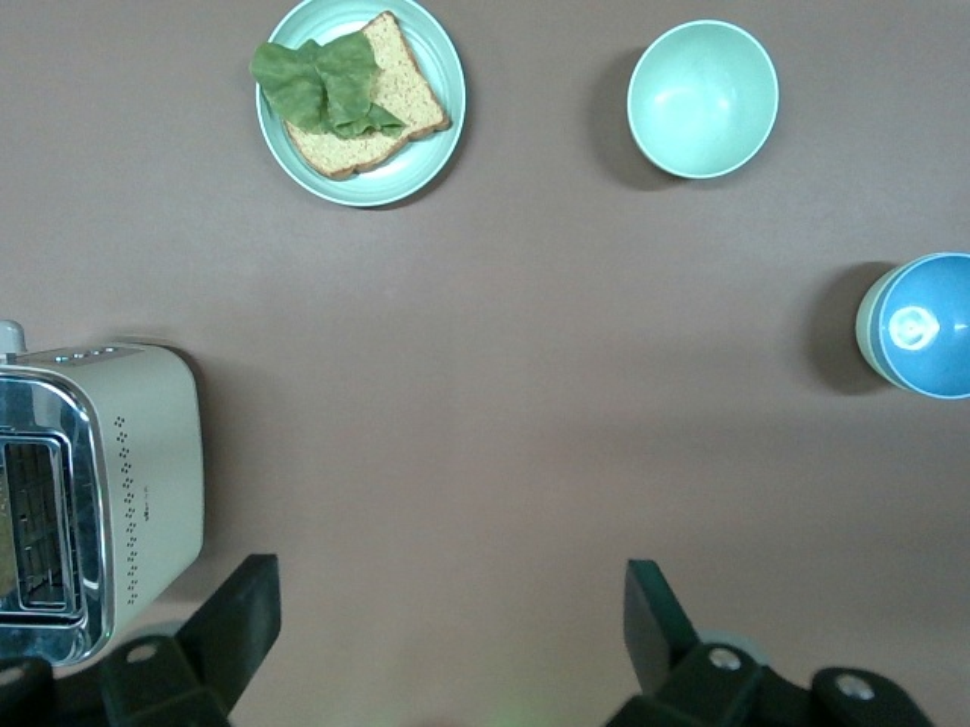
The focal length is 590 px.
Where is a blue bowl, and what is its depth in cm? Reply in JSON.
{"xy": [702, 97], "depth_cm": 56.1}
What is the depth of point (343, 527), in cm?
64.6
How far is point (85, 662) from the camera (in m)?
0.521
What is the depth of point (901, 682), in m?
0.664
